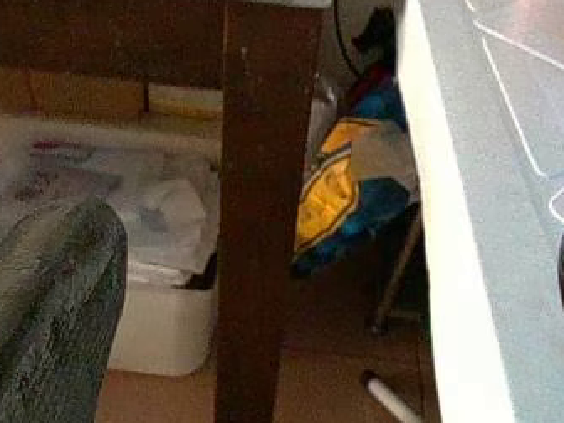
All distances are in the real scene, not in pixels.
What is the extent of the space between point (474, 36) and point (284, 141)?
0.168 m

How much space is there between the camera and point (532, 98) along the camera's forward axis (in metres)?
0.308

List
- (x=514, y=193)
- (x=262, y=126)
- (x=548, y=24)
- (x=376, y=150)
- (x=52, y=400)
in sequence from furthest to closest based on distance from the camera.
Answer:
(x=376, y=150) > (x=262, y=126) > (x=548, y=24) > (x=514, y=193) > (x=52, y=400)

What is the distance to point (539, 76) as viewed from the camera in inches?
12.83

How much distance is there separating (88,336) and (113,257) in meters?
0.013

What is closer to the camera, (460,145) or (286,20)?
(460,145)

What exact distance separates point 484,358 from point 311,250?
2.361 feet

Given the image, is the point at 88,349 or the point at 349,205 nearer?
the point at 88,349

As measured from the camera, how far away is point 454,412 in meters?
0.195

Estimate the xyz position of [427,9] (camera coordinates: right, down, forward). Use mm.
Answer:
(82, -114, 382)

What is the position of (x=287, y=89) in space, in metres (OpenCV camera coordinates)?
(0.004, -0.081, 0.456)

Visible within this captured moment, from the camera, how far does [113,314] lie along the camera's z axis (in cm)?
9.6

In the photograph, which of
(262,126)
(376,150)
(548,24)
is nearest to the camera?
(548,24)

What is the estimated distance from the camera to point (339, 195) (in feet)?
2.697

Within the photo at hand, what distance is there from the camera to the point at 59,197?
0.847 meters

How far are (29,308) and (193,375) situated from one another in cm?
91.1

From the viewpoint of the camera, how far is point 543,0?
40.8cm

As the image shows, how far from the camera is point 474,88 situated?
1.021ft

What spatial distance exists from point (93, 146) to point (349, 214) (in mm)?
350

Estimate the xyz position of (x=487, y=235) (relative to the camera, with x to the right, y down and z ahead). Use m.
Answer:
(0.069, 0.008, 0.227)

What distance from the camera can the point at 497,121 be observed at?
289 mm

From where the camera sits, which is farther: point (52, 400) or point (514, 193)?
point (514, 193)

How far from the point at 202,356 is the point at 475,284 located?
0.769 m
